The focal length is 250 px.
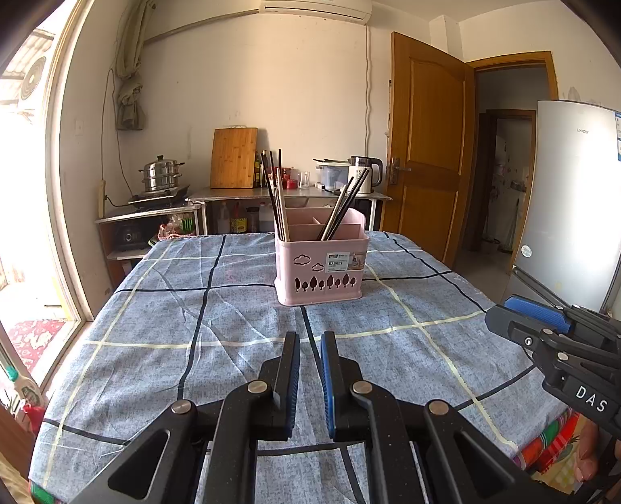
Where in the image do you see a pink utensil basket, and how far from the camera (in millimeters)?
[320,273], 397 millimeters

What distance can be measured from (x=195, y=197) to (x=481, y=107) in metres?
3.50

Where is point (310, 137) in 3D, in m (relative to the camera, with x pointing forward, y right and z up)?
(1.683, -0.004, 0.840)

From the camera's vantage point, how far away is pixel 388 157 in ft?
4.96

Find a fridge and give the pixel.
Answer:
(578, 202)

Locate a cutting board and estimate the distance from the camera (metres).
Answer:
[234,158], 1.581 metres

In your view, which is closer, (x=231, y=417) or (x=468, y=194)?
(x=231, y=417)

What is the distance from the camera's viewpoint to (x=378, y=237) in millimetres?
745

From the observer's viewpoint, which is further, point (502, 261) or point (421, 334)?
point (502, 261)

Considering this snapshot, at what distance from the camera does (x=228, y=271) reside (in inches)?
19.18

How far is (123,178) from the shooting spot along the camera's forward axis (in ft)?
4.49

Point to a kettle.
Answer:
[354, 172]

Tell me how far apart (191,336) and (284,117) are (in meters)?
1.69

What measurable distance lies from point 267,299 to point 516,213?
14.077 feet

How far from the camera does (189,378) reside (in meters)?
0.24

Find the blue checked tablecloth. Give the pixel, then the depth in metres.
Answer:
[219, 335], 0.313 metres

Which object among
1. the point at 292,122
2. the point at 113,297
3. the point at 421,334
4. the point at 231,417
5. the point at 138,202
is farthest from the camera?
the point at 292,122

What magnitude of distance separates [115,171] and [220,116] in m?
0.84

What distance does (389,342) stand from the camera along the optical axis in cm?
31.8

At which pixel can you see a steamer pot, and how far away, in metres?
[160, 174], 1.268 metres

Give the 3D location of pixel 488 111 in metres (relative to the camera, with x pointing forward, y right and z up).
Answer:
(2.228, 2.300, 1.919)

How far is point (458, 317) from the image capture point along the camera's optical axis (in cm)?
36.8

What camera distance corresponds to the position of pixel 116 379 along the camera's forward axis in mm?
209
